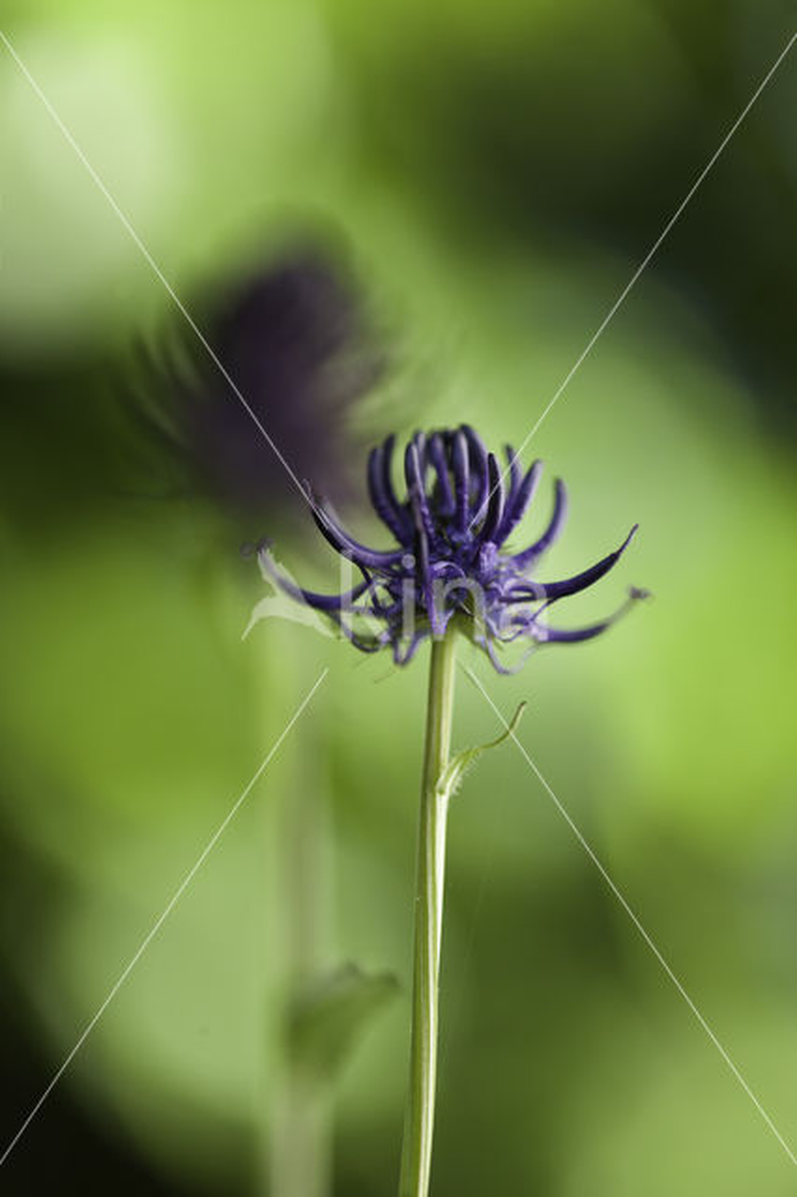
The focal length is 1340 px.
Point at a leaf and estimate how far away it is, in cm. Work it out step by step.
Location: (335, 1016)
Endpoints: (296, 1063), (373, 973)
Size in the image = sqrt((373 - 296)^2 + (1063 - 973)^2) = 118 px
Real size: about 1.2 cm
Depth = focal length * real size / size in the image = 1340 * 1.2 / 118 = 13.6 cm
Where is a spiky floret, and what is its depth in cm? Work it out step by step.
Location: (451, 552)
Endpoints: (264, 548), (642, 593)
Size in the image = sqrt((642 - 264)^2 + (593 - 548)^2) = 381 px
Real size: about 3.3 cm
Depth = focal length * real size / size in the image = 1340 * 3.3 / 381 = 11.6 cm
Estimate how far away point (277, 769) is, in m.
0.133
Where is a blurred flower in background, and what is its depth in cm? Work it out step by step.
Location: (266, 386)
Endpoints: (210, 496), (332, 255)
Size in the image = sqrt((332 - 210)^2 + (496 - 255)^2) = 270 px
Real size: about 2.6 cm
Depth = focal length * real size / size in the image = 1340 * 2.6 / 270 = 12.9 cm
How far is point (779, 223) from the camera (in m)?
0.135
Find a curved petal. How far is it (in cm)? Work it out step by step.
Location: (594, 627)
Endpoints: (541, 642), (648, 597)
Size in the image = sqrt((648 - 541)^2 + (642 - 597)^2) = 116 px
Real size: about 1.0 cm
Depth = focal length * real size / size in the image = 1340 * 1.0 / 116 = 11.6 cm
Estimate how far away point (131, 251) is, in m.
0.132
